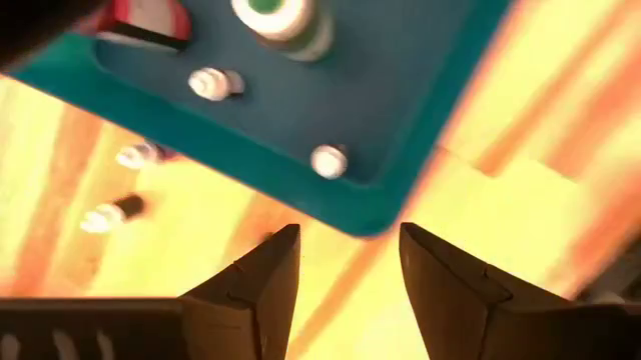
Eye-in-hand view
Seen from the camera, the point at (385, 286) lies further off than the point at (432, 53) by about 5.1 cm.
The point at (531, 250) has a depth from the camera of 22.7 cm.
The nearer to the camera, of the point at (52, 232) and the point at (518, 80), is the point at (518, 80).
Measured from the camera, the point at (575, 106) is 19.8 cm away.
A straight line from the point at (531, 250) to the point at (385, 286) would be 10.7 cm long.
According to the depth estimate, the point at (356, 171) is 23.4 cm from the camera.
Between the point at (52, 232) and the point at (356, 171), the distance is 29.1 cm.
